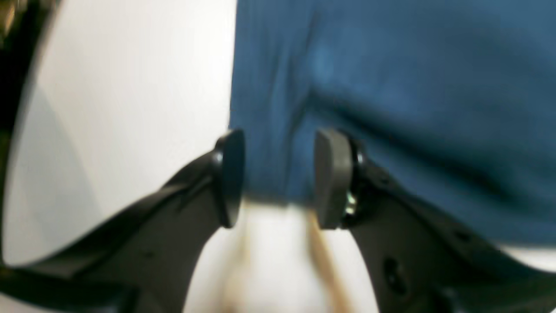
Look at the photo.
farther from camera (point (24, 203) vs point (353, 84)): point (24, 203)
d(point (168, 85), point (353, 84)) (cm): 15
depth reading for point (481, 78) (cm): 17
point (91, 177) z distance from camera (cm): 21
3D distance between point (493, 54) and point (91, 177) (cm): 34
